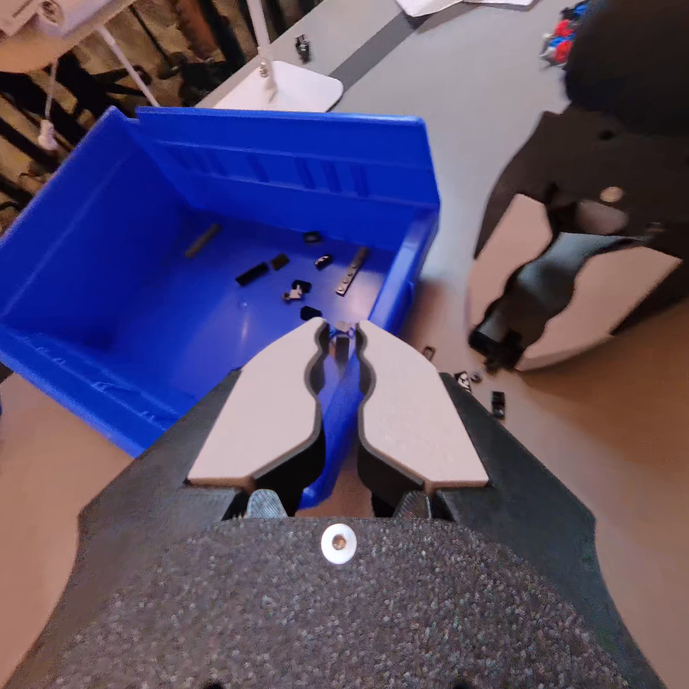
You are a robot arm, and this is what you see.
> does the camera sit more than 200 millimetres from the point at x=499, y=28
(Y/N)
Y.
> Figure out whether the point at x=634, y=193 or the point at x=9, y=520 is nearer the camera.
The point at x=634, y=193.
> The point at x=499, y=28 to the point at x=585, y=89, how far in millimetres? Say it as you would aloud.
Four hundred four millimetres.
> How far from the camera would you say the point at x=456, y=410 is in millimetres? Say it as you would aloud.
Eighty-one millimetres.
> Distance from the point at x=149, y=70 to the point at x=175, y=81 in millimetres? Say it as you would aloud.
Three hundred seventy-three millimetres.
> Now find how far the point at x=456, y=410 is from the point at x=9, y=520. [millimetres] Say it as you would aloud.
Three hundred ninety-three millimetres.
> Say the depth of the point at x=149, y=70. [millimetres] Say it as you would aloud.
Two thousand one hundred six millimetres.
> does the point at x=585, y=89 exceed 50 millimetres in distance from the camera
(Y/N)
Y.
